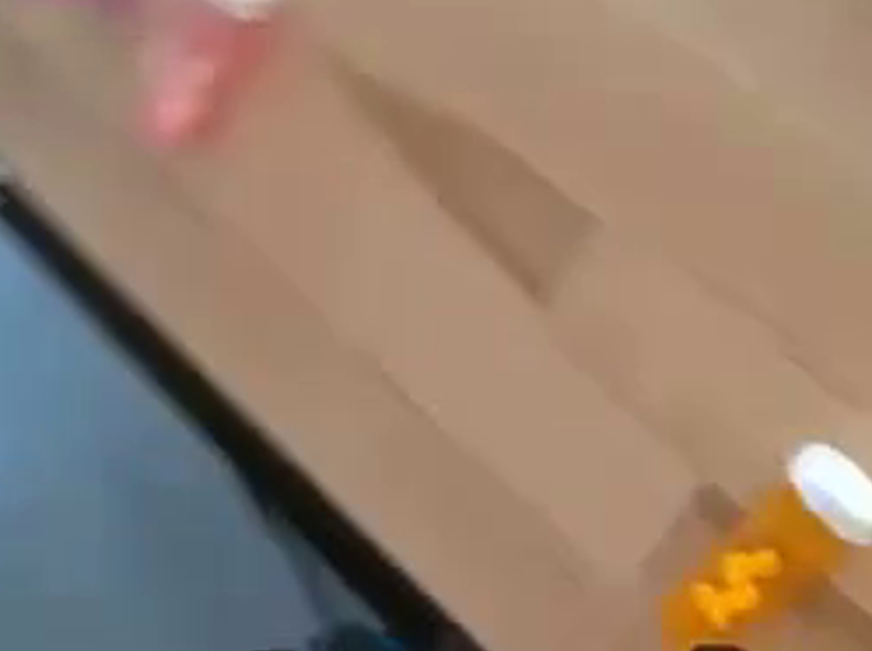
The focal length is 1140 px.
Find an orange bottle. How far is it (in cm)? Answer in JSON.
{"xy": [789, 551], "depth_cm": 29.2}
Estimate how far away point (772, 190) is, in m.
0.29
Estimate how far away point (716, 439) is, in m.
0.31
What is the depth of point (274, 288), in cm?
39.1
